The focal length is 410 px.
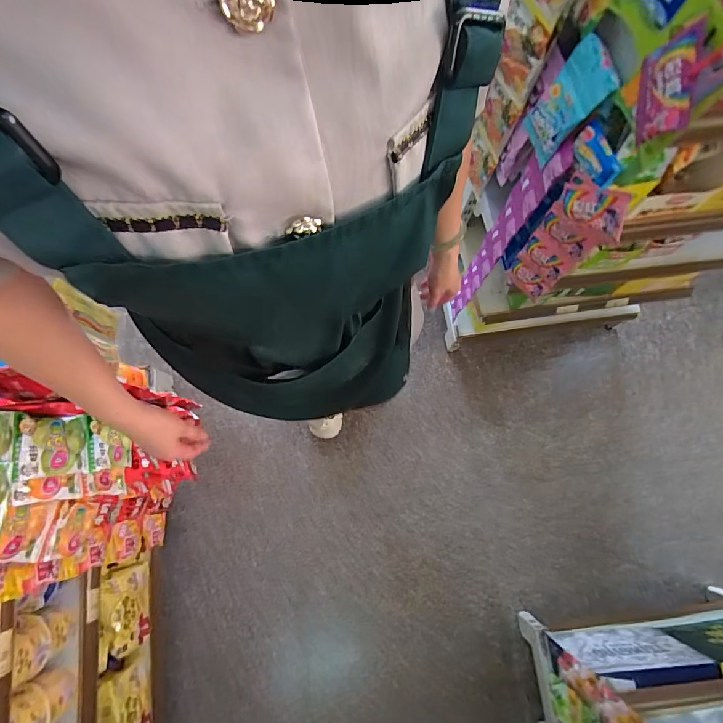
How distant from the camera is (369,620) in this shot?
1.266 m

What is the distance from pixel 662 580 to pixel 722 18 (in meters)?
1.488

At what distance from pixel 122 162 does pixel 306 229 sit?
0.084m

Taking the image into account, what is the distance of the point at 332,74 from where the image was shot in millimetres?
180

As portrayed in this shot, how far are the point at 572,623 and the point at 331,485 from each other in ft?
2.677

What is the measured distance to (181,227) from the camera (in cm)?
18.9

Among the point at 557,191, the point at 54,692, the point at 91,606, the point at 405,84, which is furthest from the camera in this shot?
the point at 91,606

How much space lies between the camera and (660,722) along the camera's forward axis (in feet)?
2.358

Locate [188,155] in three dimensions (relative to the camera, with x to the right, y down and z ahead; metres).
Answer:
(-0.071, -0.085, 0.167)

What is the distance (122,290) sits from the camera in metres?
0.216

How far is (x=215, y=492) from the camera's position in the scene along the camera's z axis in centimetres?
135.5

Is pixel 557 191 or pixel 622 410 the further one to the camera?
pixel 622 410

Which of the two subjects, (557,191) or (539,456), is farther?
(539,456)

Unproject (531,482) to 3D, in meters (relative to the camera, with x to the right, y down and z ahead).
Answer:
(0.570, 0.405, 1.359)

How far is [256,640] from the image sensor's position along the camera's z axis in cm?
123.3

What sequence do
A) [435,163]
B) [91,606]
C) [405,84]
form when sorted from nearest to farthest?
[405,84]
[435,163]
[91,606]

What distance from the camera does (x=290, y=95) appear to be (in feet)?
0.567

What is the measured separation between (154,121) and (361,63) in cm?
9.3

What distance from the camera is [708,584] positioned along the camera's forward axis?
1.240 metres

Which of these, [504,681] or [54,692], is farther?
[504,681]

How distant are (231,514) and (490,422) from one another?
0.934 metres

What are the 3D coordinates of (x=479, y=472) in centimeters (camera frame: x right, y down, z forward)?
(39.9, 37.4, 137.3)

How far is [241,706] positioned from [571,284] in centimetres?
154.6
